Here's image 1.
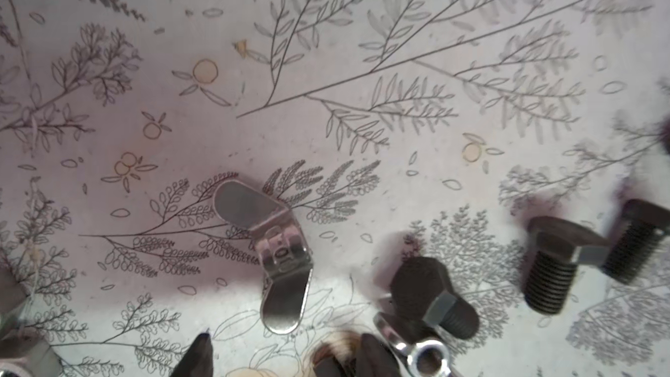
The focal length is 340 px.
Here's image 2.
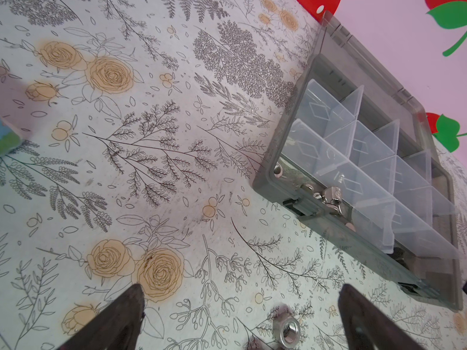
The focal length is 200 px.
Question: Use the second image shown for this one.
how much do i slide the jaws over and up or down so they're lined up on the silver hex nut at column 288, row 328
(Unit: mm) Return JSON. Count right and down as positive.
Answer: {"right_mm": 46, "down_mm": 119}

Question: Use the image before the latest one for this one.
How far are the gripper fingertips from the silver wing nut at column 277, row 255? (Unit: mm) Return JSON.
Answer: {"value_mm": 29}

